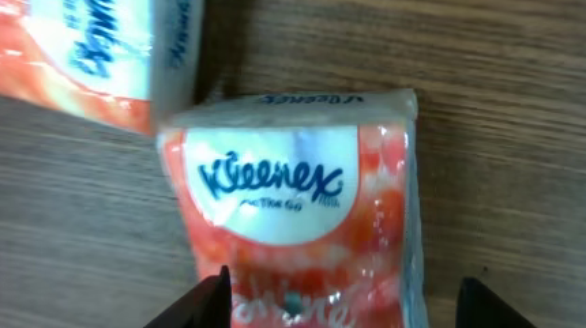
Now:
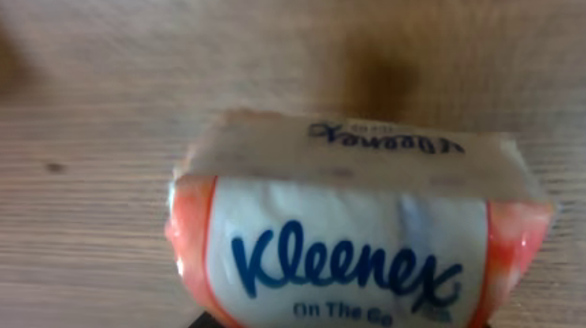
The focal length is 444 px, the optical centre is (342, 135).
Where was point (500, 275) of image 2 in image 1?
moved
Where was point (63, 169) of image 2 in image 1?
out of view
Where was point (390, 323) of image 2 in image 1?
moved
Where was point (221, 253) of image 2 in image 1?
moved
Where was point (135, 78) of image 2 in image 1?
out of view
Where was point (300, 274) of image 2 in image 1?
moved
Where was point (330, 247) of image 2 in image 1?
moved
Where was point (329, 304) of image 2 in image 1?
moved
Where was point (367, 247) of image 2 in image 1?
moved
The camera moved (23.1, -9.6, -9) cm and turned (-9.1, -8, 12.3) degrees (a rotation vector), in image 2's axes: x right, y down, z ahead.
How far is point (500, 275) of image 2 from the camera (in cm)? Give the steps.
Same point in image 1: it moved, so can't triangulate
Estimated depth ≈ 5.7 cm
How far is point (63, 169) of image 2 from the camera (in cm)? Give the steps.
Same point in image 1: out of view, so can't triangulate
Estimated depth ≈ 13.7 cm
